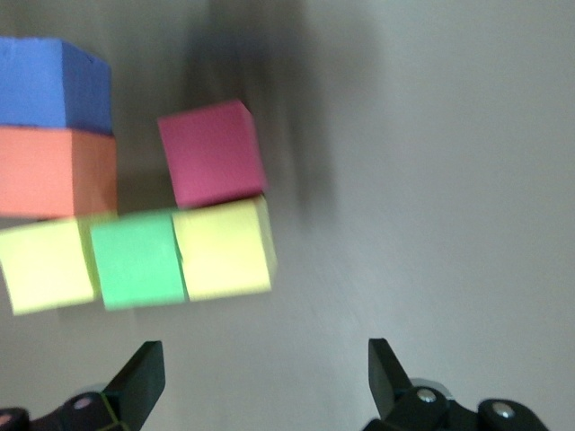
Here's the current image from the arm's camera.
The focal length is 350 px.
- the green block at column 137, row 253 lateral offset from the jaws: Left 9.4 cm.
- the pink block at column 210, row 143 left-right relation to gripper: Left.
- the green block at column 137, row 253 forward offset from the jaw tips along the gripper's pointing direction: 7.9 cm.
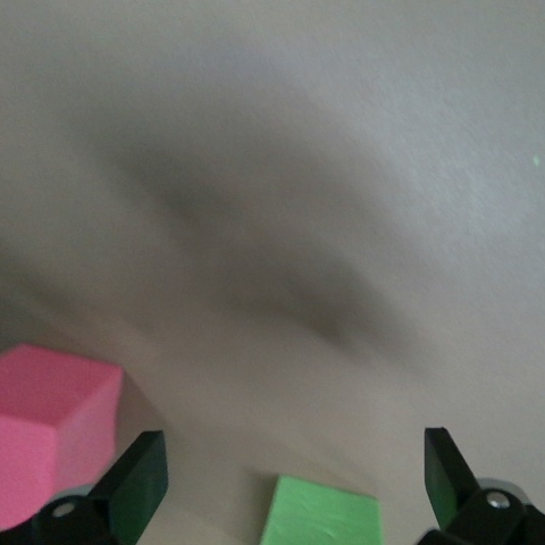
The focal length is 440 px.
- the red block at column 39, row 408 lateral offset from the jaws: Left 11.8 cm.
- the green block at column 311, row 513 forward offset from the jaw tips along the gripper's pointing direction: 5.9 cm.
